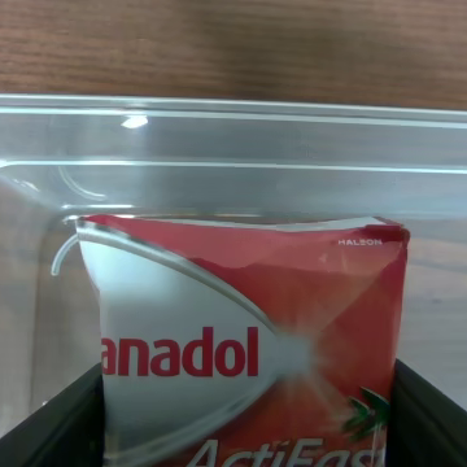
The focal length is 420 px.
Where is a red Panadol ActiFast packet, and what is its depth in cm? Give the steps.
Location: (251, 310)
Endpoints: (101, 341), (396, 341)
Apparent span = 396 - 101 = 295 px
Actual span ~ 5.5 cm
Distance = focal length * actual span / apparent span = 420 * 5.5 / 295 = 7.8 cm
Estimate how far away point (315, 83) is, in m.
0.221
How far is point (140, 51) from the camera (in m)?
0.213
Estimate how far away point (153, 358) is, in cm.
7.7
